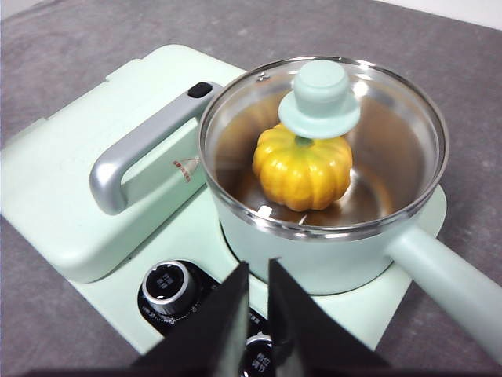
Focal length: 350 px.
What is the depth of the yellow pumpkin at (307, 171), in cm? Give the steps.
True size ≈ 7.8 cm
Edges: (253, 159), (349, 181)
Size in pixels = √((349 − 253)² + (181 − 159)²) = 98 px
Distance from the camera = focal length × true size / size in pixels = 350 × 7.8 / 98 = 27.9 cm
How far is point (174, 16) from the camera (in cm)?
65.4
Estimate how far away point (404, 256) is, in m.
0.21
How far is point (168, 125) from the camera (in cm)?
27.4
